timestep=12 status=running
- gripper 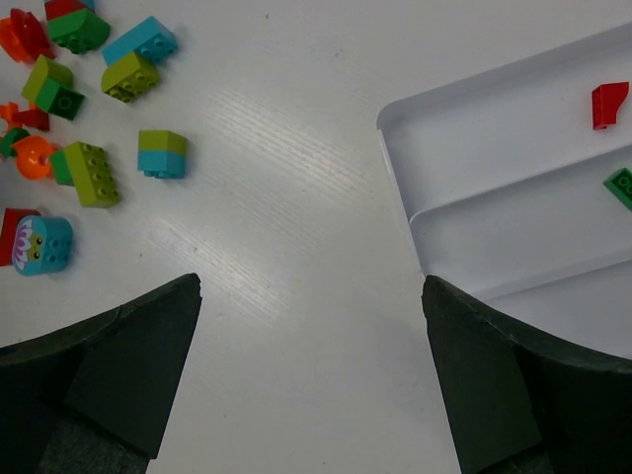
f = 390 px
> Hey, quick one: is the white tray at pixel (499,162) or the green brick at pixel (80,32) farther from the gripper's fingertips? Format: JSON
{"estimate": "green brick"}
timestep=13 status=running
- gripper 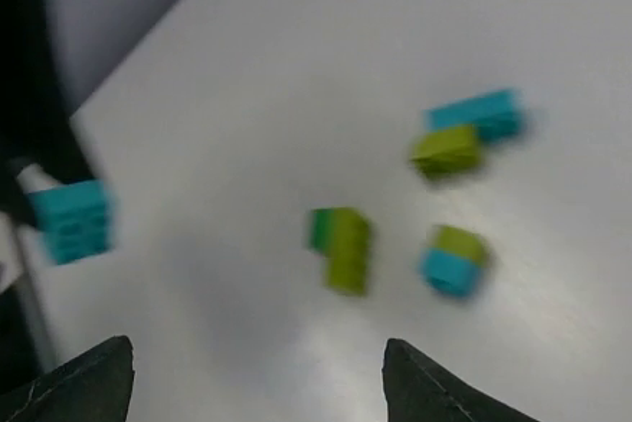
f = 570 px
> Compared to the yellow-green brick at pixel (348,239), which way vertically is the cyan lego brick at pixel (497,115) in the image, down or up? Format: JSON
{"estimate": "up"}
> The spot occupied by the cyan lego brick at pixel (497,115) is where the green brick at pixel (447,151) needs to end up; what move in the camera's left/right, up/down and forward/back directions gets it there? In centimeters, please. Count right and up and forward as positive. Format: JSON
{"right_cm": 3.2, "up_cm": 2.3, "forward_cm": -1.1}
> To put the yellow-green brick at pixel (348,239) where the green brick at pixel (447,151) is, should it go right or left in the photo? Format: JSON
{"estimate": "right"}
